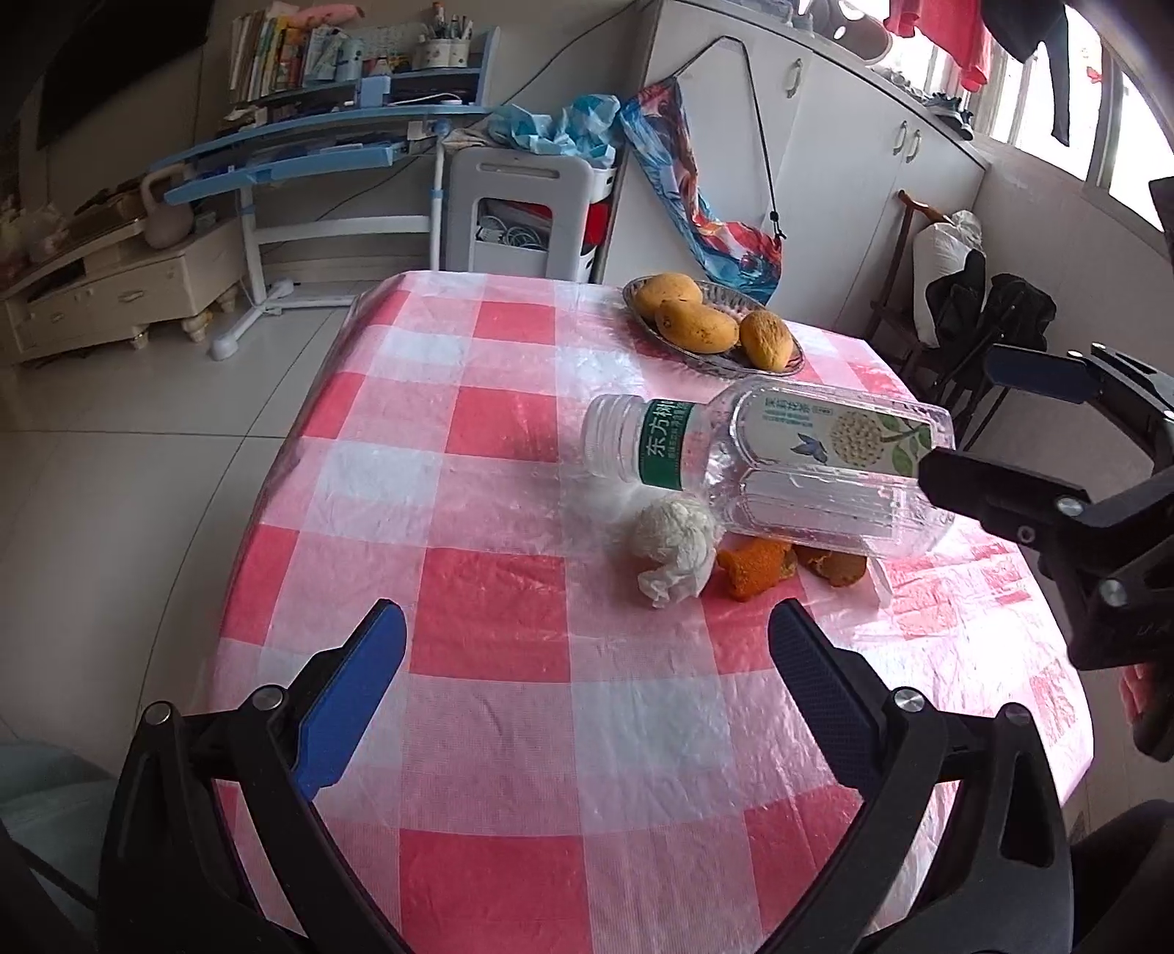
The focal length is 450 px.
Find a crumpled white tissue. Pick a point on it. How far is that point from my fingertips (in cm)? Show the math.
Where the fingertips would meet: pixel (582, 595), depth ≈ 13.1 cm
Crumpled white tissue: pixel (676, 546), depth ≈ 16.8 cm
Ahead = object depth − fingertip depth = 16.8 − 13.1 = 3.7 cm
Right of the fingertips ≈ 3.6 cm
Down from the fingertips ≈ -0.9 cm
Total distance = √(ahead² + right² + down²) = √(3.7² + 3.6² + (-0.9)²) = 5.2 cm
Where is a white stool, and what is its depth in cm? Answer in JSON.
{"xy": [527, 214], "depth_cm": 94.6}
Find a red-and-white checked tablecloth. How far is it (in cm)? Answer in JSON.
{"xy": [500, 586], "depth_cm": 16.5}
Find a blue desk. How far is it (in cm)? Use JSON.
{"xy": [308, 155], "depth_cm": 55.3}
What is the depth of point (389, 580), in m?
0.156
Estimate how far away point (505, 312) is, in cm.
30.9
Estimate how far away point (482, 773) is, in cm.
11.5
